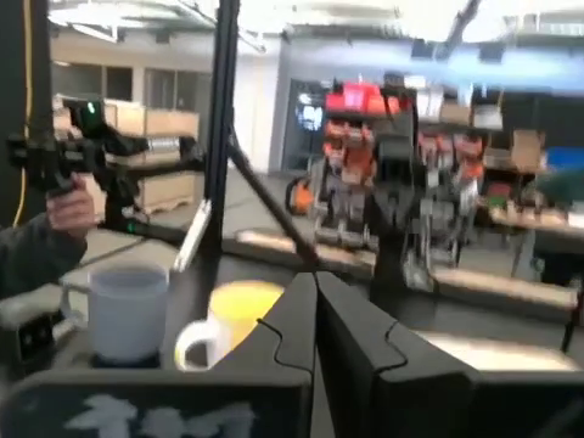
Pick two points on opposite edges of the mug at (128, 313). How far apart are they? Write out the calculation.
Actual size ≈ 12.0 cm
Endpoints: (63, 313), (166, 313)
Apparent size = 166 - 63 = 103 px
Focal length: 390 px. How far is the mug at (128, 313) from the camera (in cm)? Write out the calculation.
Depth = focal length · actual size / apparent size = 390 · 12.0 / 103 = 45.4 cm
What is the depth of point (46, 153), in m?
0.705
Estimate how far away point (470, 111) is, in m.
2.064
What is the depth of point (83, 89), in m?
4.414
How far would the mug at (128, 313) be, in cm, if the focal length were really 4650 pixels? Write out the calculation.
Depth = focal length · actual size / apparent size = 4650 · 12.0 / 103 = 541.7 cm
